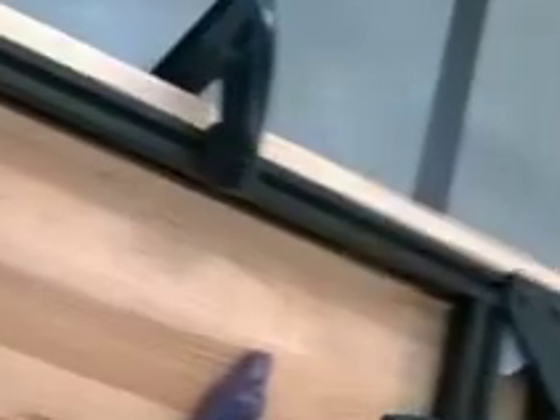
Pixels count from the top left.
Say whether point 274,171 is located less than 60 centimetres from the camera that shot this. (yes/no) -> Yes
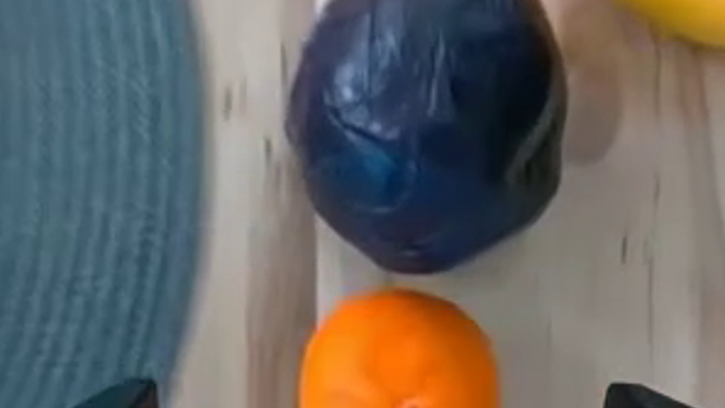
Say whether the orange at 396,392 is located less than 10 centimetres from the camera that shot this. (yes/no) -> No
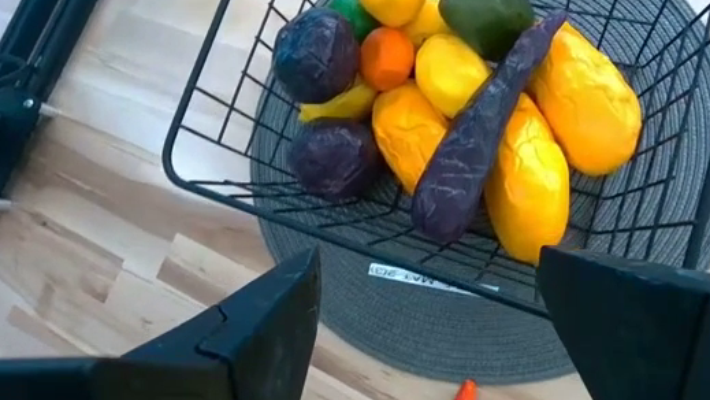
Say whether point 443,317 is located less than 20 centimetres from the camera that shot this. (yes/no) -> No
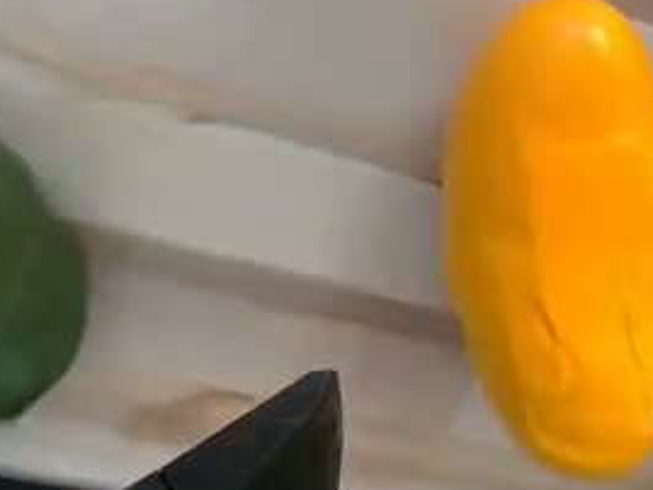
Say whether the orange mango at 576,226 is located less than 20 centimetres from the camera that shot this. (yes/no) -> Yes
